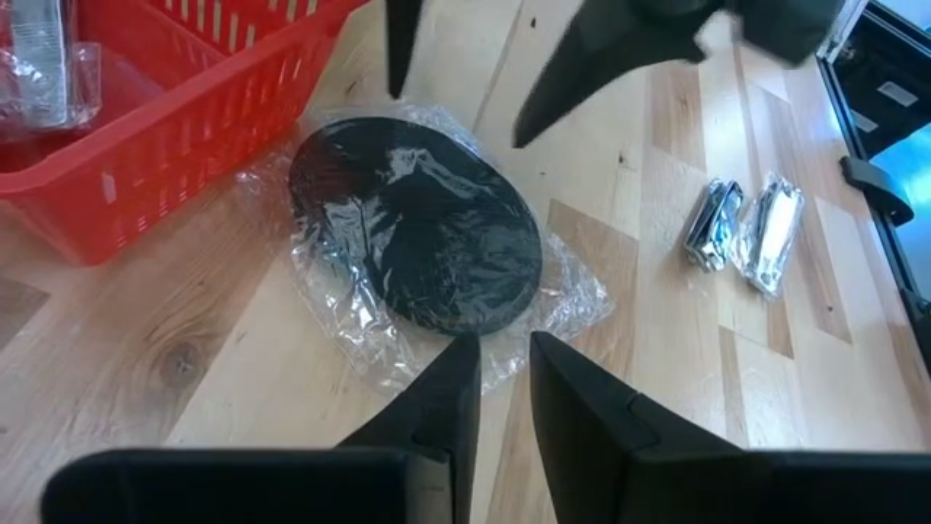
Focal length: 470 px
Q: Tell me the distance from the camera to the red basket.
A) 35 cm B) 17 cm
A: B) 17 cm
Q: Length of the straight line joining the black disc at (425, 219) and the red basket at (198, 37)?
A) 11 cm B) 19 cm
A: A) 11 cm
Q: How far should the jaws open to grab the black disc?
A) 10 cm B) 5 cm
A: A) 10 cm
